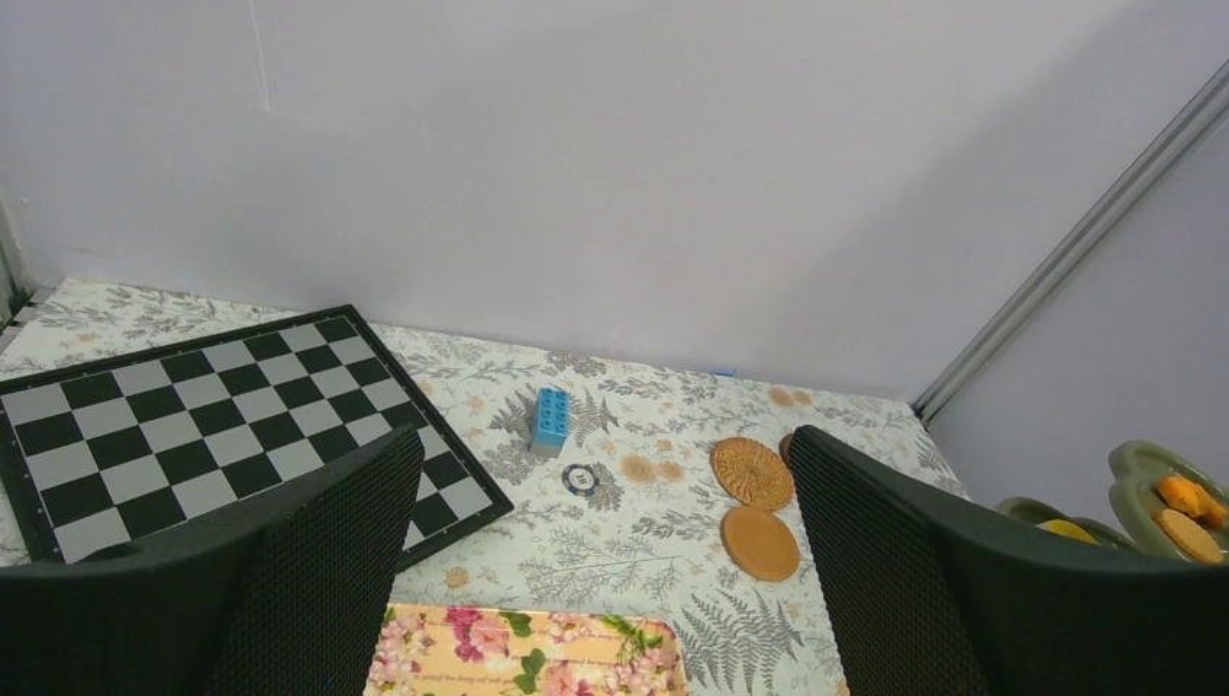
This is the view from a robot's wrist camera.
farther of the chessboard and the smooth round wooden coaster at pixel (x=761, y=547) = smooth round wooden coaster
the smooth round wooden coaster at pixel (x=761, y=547) - width (inches) = 3.5
spatial distance the chessboard at pixel (x=155, y=434) to the woven coaster at pixel (x=752, y=471) (inches) = 23.6
